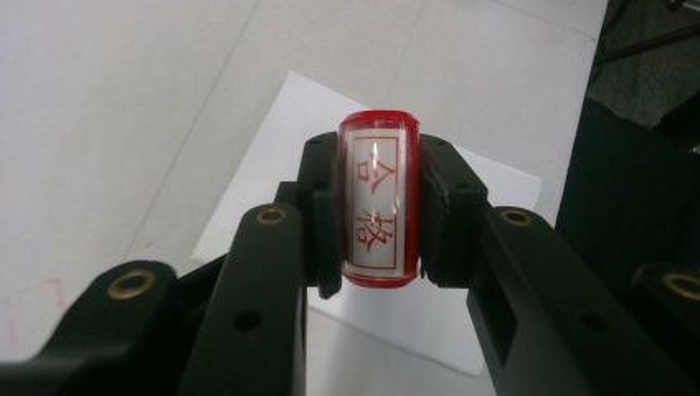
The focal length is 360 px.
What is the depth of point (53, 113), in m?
0.188
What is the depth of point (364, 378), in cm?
17.0
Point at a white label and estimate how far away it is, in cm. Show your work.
Position in the image: (377, 205)
Edge pixels: (375, 129), (375, 276)
Size in pixels = 276 - 129 = 147 px
Actual size ≈ 4.0 cm
Depth = focal length × actual size / size in pixels = 360 × 4.0 / 147 = 9.8 cm
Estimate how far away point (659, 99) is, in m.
0.948
